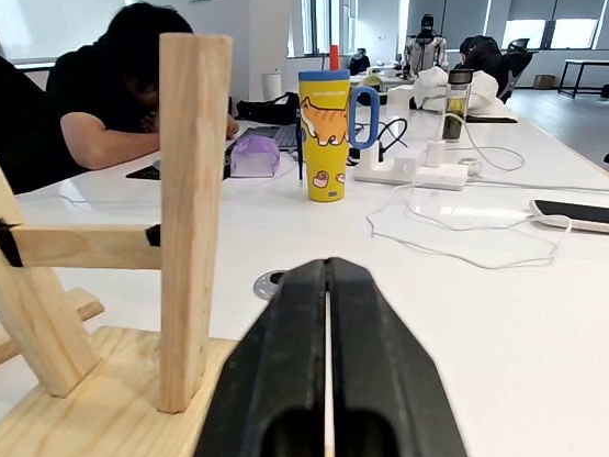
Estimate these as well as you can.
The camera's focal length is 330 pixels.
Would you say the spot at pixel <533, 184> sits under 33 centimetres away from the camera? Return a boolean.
false
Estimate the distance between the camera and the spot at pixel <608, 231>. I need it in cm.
40.3
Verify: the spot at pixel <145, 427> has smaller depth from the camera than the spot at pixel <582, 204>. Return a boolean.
true
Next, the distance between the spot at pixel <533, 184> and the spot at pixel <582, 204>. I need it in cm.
10.1
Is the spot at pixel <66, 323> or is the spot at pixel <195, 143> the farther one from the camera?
spot at pixel <66, 323>
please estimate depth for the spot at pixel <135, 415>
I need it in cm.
19.9
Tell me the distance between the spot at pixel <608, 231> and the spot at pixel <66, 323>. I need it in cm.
57.3
